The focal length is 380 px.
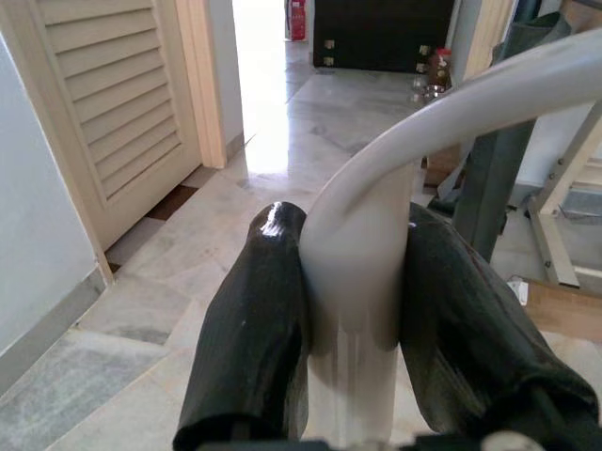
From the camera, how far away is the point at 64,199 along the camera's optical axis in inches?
31.99

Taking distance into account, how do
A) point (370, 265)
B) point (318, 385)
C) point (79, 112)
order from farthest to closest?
point (79, 112) > point (318, 385) > point (370, 265)

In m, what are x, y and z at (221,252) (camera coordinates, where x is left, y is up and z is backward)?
(0.237, -0.101, -1.090)

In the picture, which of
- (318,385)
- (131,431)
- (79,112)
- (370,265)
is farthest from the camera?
(79,112)

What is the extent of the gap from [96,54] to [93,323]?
652 mm

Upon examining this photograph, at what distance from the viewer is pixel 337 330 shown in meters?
0.074

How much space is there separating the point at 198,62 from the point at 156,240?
61.5cm

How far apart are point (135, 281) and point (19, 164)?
398 mm

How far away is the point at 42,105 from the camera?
0.737 meters

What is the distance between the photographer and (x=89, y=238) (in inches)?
35.23

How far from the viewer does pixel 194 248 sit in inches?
43.36

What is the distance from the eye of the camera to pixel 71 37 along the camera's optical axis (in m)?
0.857

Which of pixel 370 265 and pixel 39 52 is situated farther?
pixel 39 52

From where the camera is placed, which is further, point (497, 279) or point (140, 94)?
point (140, 94)

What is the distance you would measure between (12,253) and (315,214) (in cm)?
87.8

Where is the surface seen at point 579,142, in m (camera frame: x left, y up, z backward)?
(-0.719, 0.194, -0.994)

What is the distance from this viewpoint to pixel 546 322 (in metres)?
0.868

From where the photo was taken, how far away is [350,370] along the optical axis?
80 millimetres

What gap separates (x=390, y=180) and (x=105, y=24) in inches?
44.36

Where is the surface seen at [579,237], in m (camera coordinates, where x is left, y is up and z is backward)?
(-0.774, -0.058, -1.067)

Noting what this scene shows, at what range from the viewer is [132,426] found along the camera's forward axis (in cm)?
71.2

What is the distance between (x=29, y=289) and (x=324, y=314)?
0.914 m
